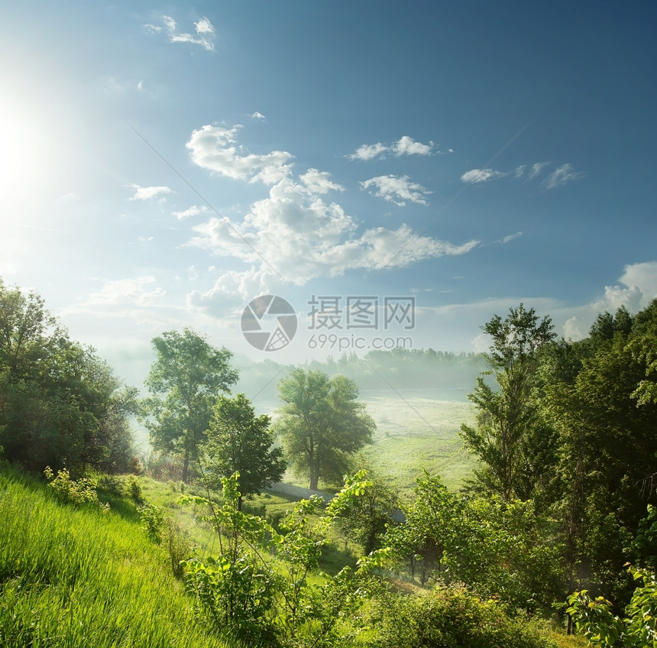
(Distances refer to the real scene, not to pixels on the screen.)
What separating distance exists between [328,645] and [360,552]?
2186cm

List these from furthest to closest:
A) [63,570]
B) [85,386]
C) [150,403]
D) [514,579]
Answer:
[150,403], [85,386], [514,579], [63,570]

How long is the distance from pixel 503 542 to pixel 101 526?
9.59 m

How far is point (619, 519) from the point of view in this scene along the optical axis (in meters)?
18.0

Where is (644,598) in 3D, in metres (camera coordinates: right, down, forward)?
(3.80, 3.31, 4.25)

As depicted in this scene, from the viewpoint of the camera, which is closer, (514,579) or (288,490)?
(514,579)

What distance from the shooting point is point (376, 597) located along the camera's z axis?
7.02 m

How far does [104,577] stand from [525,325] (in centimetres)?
1868

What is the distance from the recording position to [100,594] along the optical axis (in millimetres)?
3648

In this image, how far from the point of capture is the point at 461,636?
232 inches

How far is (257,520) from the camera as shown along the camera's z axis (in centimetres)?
593

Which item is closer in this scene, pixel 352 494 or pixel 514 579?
pixel 352 494

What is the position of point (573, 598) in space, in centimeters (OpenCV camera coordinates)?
(298, 334, 430)

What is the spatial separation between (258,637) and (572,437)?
1845 cm

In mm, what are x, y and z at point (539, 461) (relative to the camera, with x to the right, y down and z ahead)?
(11139, 7271, 18625)

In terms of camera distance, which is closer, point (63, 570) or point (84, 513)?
point (63, 570)

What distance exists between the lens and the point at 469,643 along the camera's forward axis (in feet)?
19.0

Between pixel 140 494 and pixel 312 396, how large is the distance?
95.5 feet

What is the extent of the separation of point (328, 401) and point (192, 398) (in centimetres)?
1723

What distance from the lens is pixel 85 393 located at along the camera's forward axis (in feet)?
76.1

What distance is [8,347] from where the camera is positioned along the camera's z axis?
2092 cm

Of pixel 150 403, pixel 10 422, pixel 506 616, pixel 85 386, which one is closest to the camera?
pixel 506 616

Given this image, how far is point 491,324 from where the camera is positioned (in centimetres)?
1805
